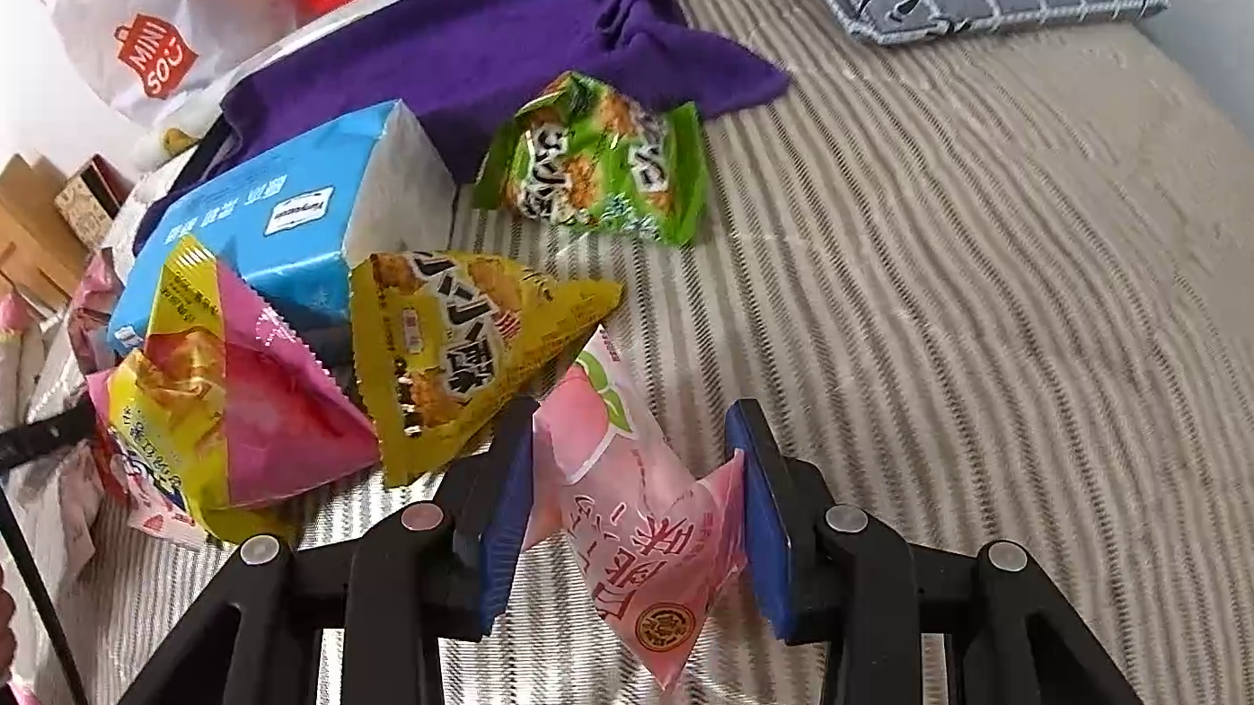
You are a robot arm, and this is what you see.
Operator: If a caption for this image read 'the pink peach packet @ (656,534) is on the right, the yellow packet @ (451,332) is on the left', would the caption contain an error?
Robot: no
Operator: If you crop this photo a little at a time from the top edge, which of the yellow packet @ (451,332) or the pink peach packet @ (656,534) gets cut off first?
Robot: the yellow packet
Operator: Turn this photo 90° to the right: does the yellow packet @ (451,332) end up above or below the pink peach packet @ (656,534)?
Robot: above
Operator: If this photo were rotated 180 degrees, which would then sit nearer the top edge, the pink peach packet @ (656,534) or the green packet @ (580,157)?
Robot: the pink peach packet
